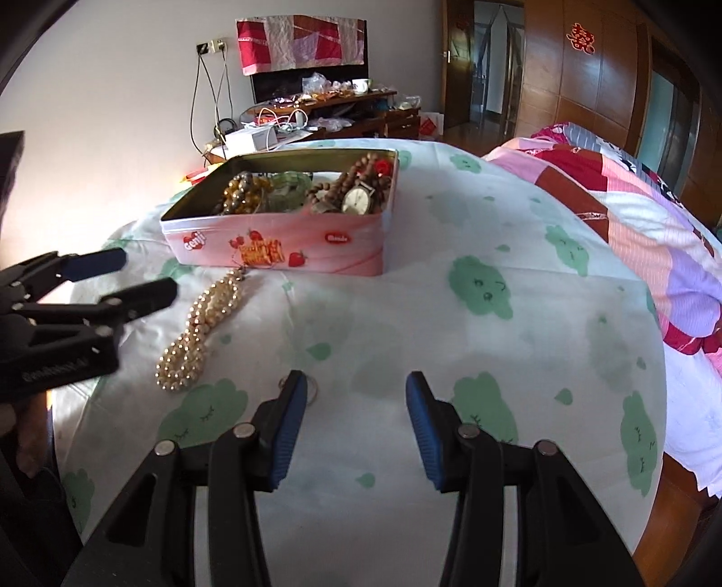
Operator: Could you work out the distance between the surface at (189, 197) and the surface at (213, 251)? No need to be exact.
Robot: I get 8 cm.
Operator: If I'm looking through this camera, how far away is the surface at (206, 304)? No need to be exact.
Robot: Roughly 18 cm from the viewpoint.
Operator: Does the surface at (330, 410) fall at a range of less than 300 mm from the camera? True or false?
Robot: true
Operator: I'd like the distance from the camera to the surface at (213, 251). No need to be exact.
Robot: That's 20 cm.
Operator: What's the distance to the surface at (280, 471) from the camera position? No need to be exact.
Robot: That's 7 cm.
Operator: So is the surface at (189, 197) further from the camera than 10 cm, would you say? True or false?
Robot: true
